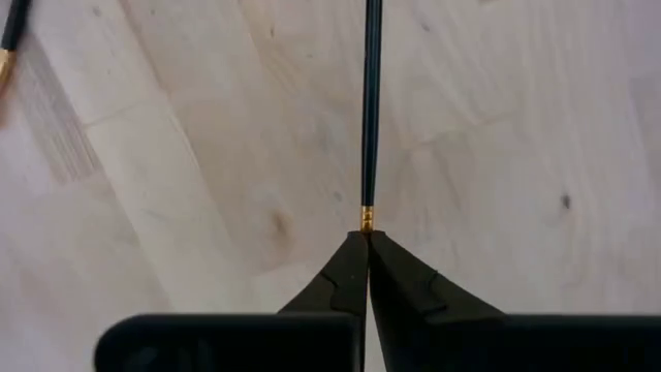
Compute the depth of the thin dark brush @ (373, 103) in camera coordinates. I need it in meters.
0.151 meters.
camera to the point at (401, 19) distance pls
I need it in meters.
0.143 meters.
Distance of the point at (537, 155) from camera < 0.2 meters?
Yes.
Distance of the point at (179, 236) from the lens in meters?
0.173 meters.
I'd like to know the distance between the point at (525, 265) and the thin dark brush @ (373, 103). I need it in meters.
0.104 meters.
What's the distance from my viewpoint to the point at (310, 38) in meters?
0.148 meters.
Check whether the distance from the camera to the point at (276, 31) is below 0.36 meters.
Yes.
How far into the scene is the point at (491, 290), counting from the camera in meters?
0.162 meters.
